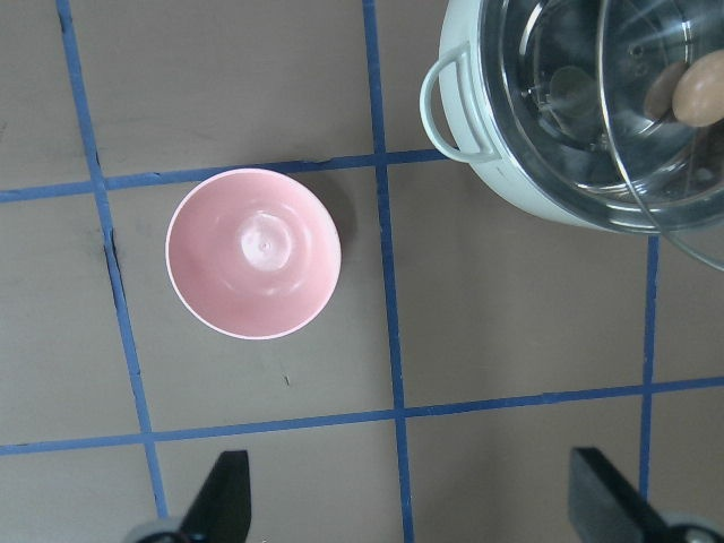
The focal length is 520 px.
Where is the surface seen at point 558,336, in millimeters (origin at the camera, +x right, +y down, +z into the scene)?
(178, 61, 486)

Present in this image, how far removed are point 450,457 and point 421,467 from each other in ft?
0.100

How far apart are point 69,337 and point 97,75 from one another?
22.9 centimetres

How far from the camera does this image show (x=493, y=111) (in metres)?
0.316

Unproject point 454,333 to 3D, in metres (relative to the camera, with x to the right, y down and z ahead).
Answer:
(0.080, 0.058, 0.482)

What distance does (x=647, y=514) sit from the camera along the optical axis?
0.111m

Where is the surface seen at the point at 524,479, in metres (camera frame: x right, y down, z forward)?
(0.156, 0.207, 0.518)

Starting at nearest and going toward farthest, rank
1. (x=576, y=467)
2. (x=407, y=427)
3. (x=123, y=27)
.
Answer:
1. (x=576, y=467)
2. (x=123, y=27)
3. (x=407, y=427)

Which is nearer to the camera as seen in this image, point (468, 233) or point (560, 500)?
point (468, 233)

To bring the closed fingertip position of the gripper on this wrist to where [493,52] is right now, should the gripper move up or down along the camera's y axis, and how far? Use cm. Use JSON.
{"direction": "up", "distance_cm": 18.9}

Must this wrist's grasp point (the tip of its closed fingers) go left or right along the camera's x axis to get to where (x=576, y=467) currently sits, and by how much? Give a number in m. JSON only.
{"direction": "right", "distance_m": 0.044}

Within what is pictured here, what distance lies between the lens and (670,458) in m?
0.519

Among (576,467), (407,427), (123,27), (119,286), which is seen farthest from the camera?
(407,427)

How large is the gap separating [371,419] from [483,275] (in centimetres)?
17.2

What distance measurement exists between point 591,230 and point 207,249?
13.12 inches

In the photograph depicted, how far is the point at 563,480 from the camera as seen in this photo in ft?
1.705

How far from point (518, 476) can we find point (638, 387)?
0.474 feet

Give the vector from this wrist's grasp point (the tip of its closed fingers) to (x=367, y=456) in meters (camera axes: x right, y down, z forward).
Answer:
(-0.012, 0.121, 0.346)

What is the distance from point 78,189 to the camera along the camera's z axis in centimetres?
44.1

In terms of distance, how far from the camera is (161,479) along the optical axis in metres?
0.505

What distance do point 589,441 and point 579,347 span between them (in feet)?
0.328

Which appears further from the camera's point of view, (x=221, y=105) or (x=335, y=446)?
(x=335, y=446)

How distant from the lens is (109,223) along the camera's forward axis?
1.472 feet

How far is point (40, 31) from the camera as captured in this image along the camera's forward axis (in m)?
0.413

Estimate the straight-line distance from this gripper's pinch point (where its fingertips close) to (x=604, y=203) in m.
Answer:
0.249

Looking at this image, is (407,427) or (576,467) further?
(407,427)

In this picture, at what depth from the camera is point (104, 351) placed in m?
0.474
